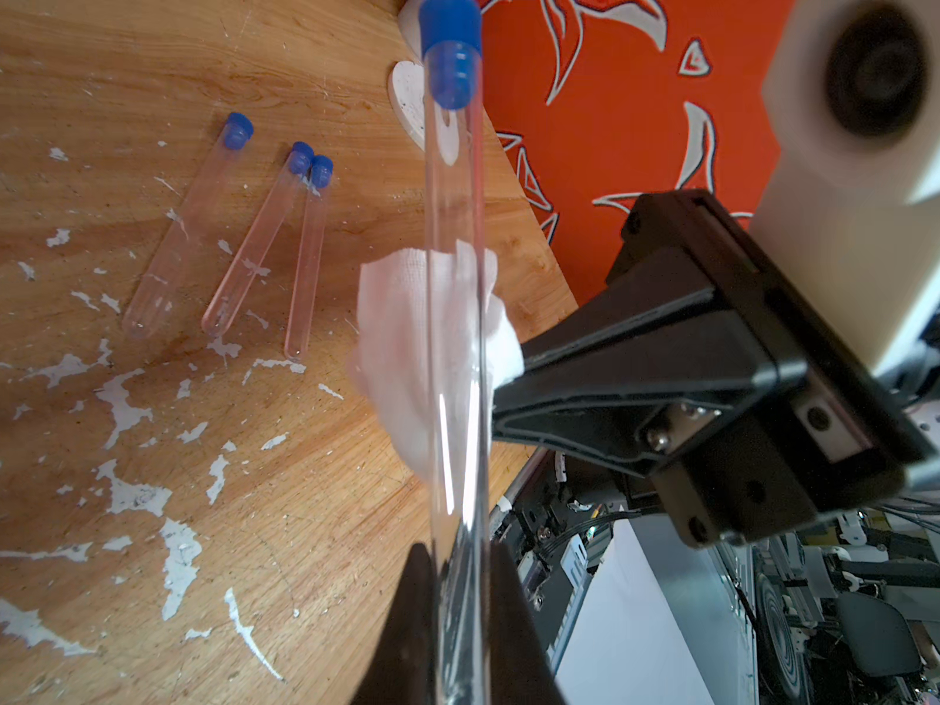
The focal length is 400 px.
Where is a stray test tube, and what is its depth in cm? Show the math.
Location: (322, 165)
Edges: (293, 360), (324, 156)
Size in pixels = √((324 − 293)² + (360 − 156)²) = 206 px
Real size ≈ 15.4 cm
Distance from the camera = focal length × real size / size in pixels = 400 × 15.4 / 206 = 29.9 cm
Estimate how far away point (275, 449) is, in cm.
22.8
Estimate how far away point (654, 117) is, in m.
0.564
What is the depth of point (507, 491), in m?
0.363
